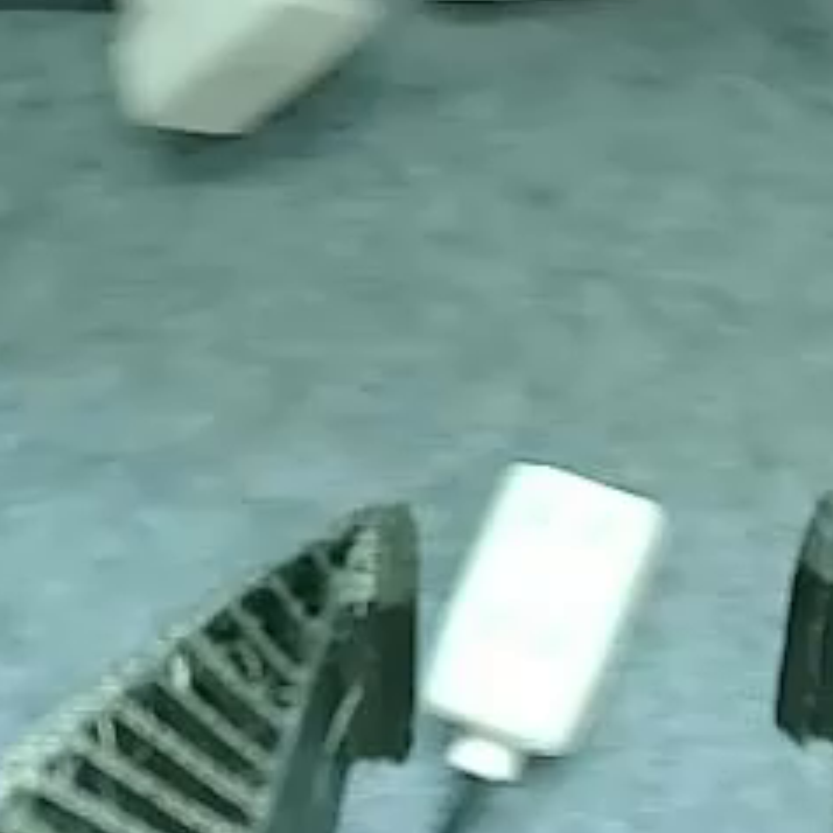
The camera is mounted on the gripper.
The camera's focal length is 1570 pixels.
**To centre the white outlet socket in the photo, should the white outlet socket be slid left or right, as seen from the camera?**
left

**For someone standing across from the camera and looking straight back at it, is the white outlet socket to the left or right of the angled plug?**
left

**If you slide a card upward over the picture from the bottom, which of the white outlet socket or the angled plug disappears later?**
the angled plug

